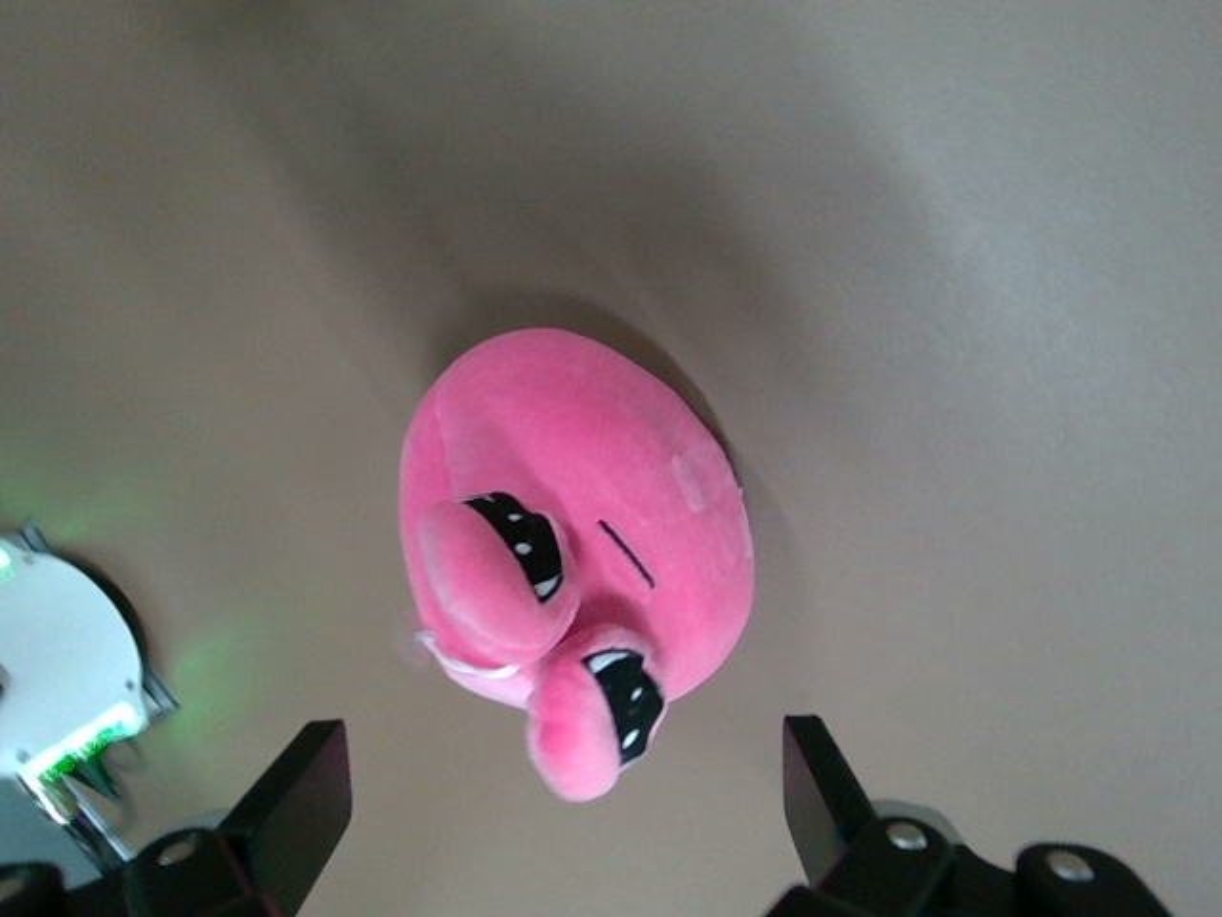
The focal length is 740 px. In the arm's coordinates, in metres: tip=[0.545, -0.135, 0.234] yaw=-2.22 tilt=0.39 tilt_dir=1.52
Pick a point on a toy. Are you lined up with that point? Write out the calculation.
Toy: pixel (579, 558)
Going straight down, the gripper lands at: (711, 478)
Gap right in the picture ≈ -0.037 m
Gap up in the picture ≈ -0.013 m
Picture right, in the arm's axes = (cos(yaw), sin(yaw)) = (cos(-2.22), sin(-2.22)) = (-0.605, -0.797)
Picture up, in the arm's axes = (-sin(yaw), cos(yaw)) = (0.797, -0.605)
Move = gap right × picture right + gap up × picture up = -0.037 × (-0.605, -0.797) + (-0.013) × (0.797, -0.605) = (0.012, 0.037) m
New position = tip + move = (0.545, -0.135) + (0.012, 0.037) = (0.557, -0.098) m
Length of the move = √(0.012² + 0.037²) = 0.039 m
Lined up (within 0.02 m)? 0.039 ≥ 0.02, so no
